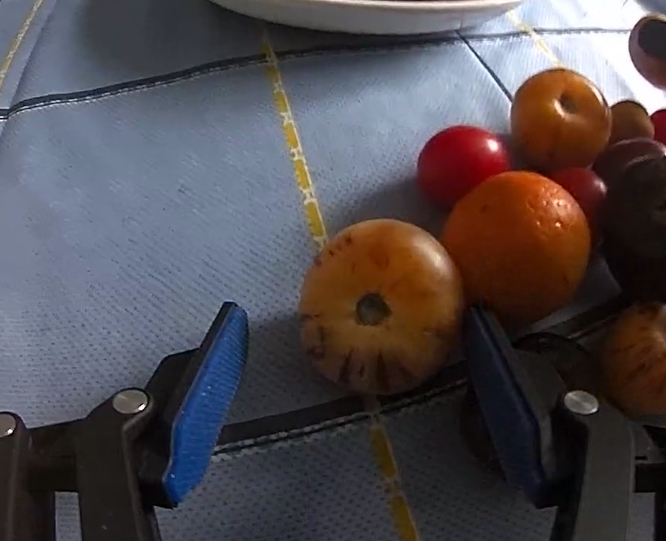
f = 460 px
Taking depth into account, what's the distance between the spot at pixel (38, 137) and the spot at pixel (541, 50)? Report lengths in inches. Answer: Approx. 10.7 inches
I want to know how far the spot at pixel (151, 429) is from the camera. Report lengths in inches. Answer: Approx. 2.9 inches
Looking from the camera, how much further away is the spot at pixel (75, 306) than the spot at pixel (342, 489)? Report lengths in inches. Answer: Approx. 0.9 inches
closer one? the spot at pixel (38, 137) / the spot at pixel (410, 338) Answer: The spot at pixel (410, 338)
